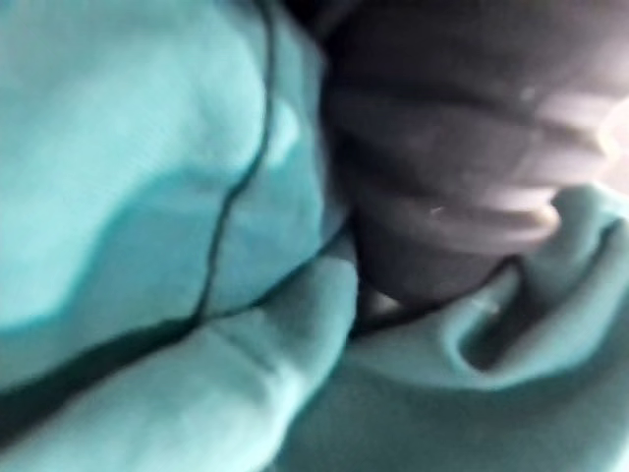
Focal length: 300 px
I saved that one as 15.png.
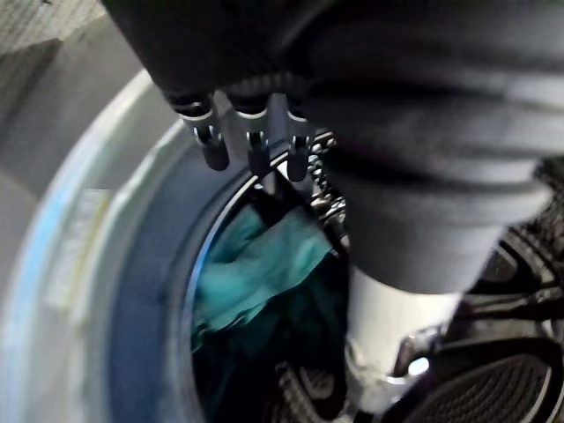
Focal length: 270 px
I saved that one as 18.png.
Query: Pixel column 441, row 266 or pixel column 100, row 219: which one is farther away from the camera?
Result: Pixel column 100, row 219
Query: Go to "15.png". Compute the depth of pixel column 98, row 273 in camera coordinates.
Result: 2.8 inches
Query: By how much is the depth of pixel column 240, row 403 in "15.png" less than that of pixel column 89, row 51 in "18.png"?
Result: 3.6 inches
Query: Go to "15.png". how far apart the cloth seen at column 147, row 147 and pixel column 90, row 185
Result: 0.6 inches
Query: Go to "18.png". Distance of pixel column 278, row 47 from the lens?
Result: 1.9 inches
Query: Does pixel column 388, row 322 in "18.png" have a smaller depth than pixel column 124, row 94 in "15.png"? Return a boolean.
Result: False
